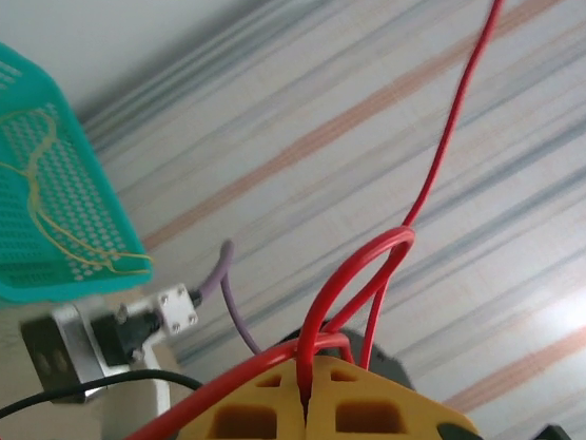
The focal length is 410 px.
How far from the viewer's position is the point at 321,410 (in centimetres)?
6.7

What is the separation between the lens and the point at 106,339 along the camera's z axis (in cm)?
17.1

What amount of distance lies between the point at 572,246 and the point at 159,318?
2.385 ft

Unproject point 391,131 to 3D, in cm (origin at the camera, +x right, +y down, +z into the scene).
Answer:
(18.0, -16.1, 74.7)

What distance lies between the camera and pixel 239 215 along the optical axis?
0.779 meters

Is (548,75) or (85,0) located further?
(548,75)

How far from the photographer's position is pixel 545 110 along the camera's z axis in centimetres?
70.5

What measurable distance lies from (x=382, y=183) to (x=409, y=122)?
0.394 ft

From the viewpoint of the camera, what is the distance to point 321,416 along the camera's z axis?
0.215ft

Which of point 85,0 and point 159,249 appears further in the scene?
point 159,249

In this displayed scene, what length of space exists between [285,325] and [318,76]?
46.8cm

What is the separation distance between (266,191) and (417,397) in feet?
2.344

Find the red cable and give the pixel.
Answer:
[389, 252]

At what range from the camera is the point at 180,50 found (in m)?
0.828

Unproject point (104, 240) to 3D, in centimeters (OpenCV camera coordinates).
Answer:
(-25.6, 2.7, 56.1)

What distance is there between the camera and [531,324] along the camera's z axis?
678 millimetres

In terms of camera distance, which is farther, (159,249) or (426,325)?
(159,249)

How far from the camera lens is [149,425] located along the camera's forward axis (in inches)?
2.55
